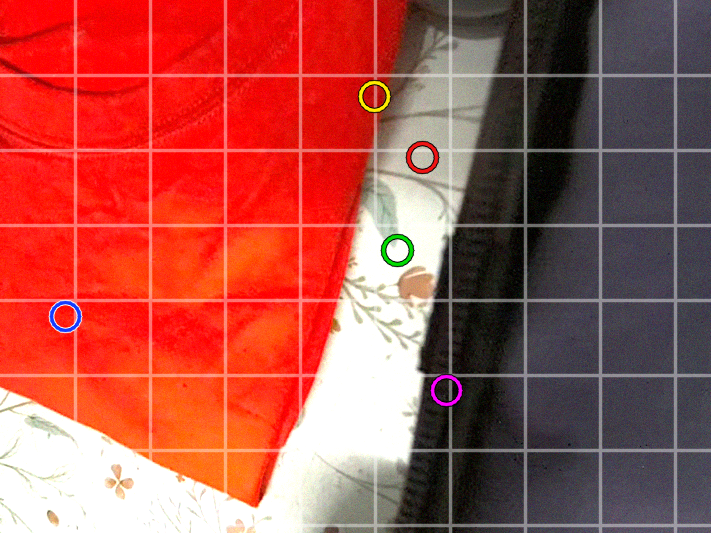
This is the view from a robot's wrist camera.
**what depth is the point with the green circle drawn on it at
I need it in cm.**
20.8

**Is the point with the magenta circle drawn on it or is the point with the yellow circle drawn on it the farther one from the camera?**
point with the yellow circle drawn on it

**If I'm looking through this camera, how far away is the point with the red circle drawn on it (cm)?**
20.8

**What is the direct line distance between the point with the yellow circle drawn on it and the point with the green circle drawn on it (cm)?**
4.7

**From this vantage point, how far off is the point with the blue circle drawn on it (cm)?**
21.1

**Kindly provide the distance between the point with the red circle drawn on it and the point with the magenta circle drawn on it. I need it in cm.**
12.1

